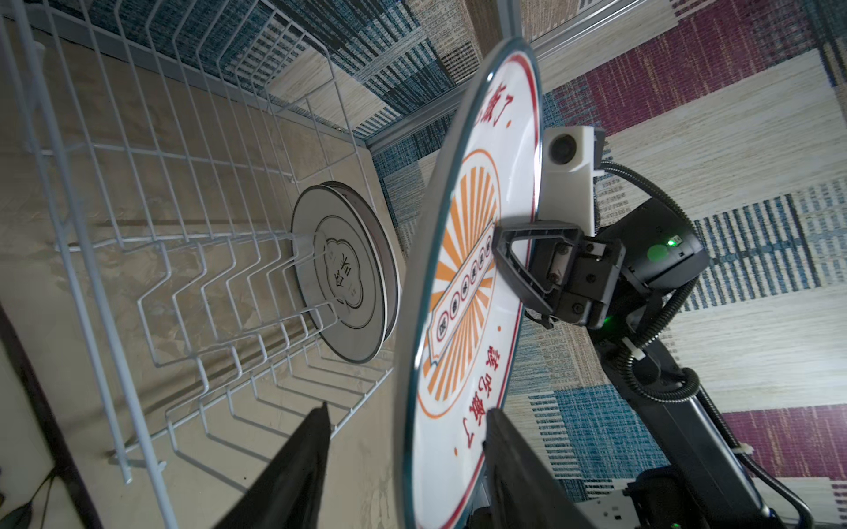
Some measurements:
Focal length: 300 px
the dish rack at (192, 214) approach-axis distance ahead of gripper:
240 mm
camera range to the round white plate at (342, 278):
356 mm
the dish rack at (192, 214) side-to-side offset from the fingertips:
left 232 mm
